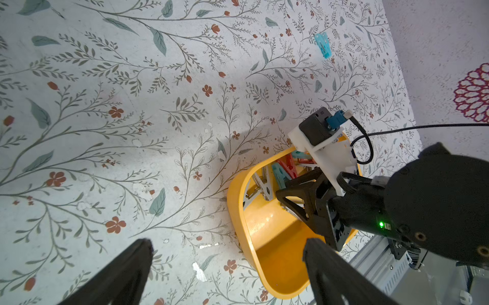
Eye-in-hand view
The off-center distance of the shallow yellow plastic storage box seen at (272, 234) from the gripper centerline is 62 millimetres right.
